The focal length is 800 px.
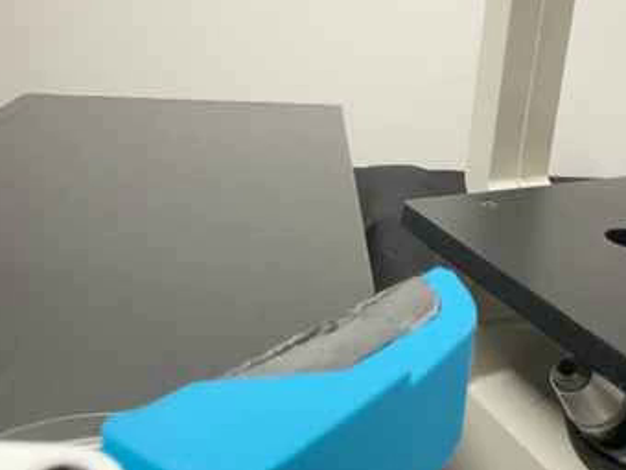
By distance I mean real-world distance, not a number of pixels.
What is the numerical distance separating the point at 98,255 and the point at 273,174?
5.62 inches

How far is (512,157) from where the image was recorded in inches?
16.14

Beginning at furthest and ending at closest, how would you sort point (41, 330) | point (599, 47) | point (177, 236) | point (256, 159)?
1. point (599, 47)
2. point (256, 159)
3. point (177, 236)
4. point (41, 330)

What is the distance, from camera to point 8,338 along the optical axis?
29.2cm

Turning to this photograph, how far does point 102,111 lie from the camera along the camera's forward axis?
0.601 m

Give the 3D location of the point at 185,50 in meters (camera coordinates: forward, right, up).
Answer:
(0.875, -0.140, 0.202)

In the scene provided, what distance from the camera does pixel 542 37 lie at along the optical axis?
1.277 feet

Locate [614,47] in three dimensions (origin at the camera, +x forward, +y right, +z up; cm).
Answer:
(86.9, 33.5, 20.9)

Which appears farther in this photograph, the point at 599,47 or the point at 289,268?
the point at 599,47

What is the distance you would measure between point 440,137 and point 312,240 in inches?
21.81

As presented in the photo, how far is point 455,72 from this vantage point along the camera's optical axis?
0.876m

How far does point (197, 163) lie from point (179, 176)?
3.0 centimetres

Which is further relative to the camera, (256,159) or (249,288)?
(256,159)

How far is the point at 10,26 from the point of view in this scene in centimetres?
87.2

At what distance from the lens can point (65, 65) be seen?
0.885 m

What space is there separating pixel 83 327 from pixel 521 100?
0.236 metres

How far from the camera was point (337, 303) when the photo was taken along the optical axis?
321 millimetres

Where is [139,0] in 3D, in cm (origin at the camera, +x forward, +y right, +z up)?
(85.8, -18.6, 25.1)

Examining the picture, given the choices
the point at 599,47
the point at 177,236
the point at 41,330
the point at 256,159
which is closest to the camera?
the point at 41,330

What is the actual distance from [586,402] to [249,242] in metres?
0.163

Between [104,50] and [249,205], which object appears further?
[104,50]

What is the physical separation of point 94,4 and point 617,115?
23.29 inches

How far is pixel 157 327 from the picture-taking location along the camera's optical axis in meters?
0.301
